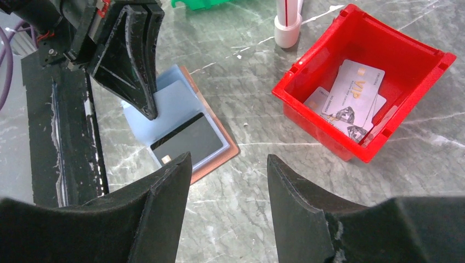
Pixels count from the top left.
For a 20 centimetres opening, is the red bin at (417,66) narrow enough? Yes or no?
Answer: Yes.
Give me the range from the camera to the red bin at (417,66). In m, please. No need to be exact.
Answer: 0.29 metres.
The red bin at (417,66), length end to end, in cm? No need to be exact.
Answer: 17 centimetres.
